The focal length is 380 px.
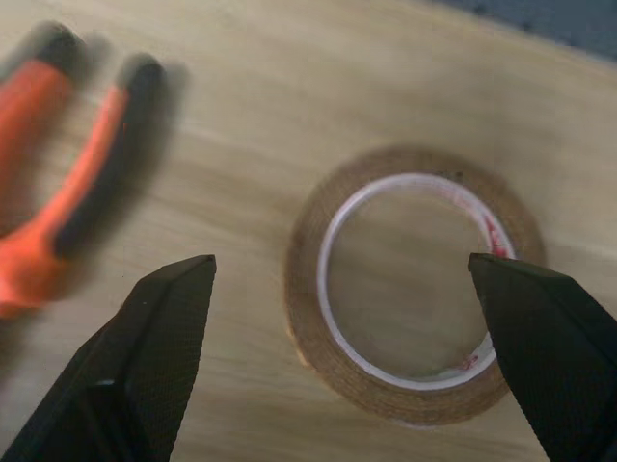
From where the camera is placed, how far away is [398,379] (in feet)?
0.448

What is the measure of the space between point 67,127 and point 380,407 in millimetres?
156

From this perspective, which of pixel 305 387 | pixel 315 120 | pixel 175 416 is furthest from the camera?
pixel 315 120

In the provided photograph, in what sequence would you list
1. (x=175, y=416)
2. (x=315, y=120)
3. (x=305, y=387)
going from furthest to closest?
(x=315, y=120) > (x=305, y=387) > (x=175, y=416)

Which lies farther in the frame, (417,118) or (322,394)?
(417,118)

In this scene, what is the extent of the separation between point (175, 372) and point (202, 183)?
0.292 feet

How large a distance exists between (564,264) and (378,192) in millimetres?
87

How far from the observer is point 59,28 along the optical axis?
149 millimetres

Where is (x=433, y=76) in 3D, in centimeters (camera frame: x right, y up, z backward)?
(5.9, 7.0, -17.3)

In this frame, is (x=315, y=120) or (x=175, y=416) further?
(x=315, y=120)

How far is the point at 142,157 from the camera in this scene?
14.5cm

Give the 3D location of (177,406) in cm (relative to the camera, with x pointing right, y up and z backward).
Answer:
(-2.4, -3.4, -7.2)

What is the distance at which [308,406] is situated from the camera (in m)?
0.132

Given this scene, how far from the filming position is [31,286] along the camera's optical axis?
0.124 metres

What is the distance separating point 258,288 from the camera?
14.0cm

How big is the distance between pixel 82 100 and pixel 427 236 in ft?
0.484

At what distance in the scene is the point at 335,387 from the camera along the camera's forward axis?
13.4 cm

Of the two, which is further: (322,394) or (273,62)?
(273,62)

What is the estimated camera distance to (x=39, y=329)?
12.6 centimetres

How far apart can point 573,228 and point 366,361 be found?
111mm

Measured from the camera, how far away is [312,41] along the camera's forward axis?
168 mm

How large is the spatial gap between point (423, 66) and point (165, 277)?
15.3 cm

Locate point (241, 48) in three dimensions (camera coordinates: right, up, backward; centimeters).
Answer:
(-2.7, 7.8, -16.3)
